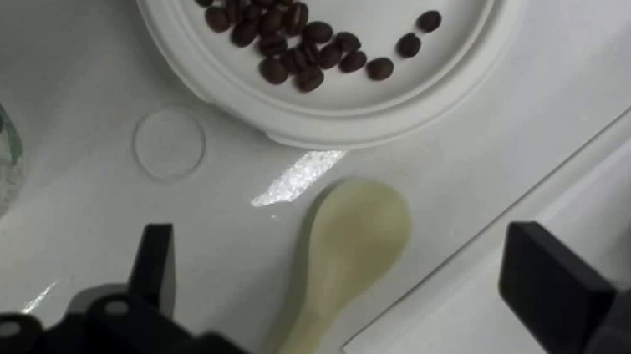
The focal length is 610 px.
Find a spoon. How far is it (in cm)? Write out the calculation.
Pixel: (360, 220)
Edges: (273, 331), (393, 189)
Apparent span = sqrt((393 - 273)^2 + (331 - 189)^2) = 186 px
Actual span ≈ 7.2 cm
Distance = focal length * actual span / apparent span = 610 * 7.2 / 186 = 23.6 cm
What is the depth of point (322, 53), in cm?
23.4
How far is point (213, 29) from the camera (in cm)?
23.2
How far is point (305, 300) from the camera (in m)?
0.236
